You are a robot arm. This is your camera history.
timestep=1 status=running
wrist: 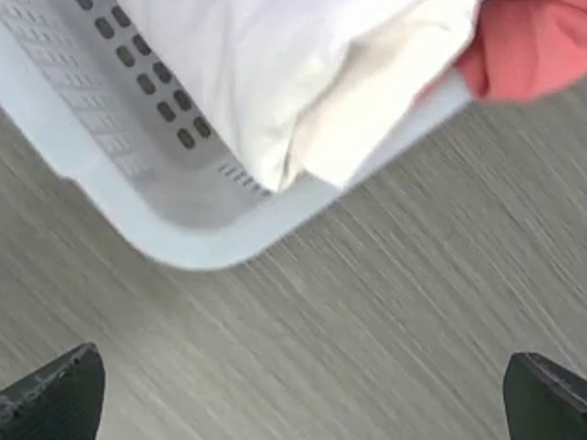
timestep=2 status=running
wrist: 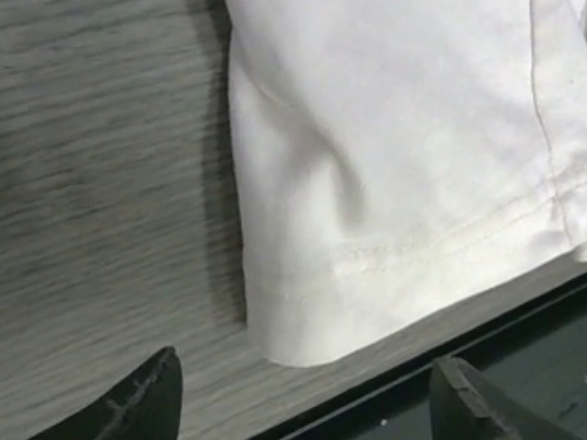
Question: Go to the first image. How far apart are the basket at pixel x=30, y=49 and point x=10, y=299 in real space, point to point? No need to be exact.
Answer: 13 cm.

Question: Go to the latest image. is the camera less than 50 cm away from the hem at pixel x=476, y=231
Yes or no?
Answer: Yes.

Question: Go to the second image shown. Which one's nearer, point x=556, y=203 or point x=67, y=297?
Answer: Point x=67, y=297.

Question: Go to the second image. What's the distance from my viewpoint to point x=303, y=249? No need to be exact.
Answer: 17 cm.

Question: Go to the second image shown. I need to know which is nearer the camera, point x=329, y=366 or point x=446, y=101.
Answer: Point x=446, y=101.

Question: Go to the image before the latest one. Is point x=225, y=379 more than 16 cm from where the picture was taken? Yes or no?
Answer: Yes.

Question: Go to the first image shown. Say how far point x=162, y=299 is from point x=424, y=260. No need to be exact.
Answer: 14 cm.

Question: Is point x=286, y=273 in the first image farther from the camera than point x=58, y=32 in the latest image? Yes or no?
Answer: Yes.

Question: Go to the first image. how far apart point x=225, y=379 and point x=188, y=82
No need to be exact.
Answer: 16 cm.

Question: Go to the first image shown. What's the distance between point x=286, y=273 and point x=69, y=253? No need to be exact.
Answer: 11 cm.

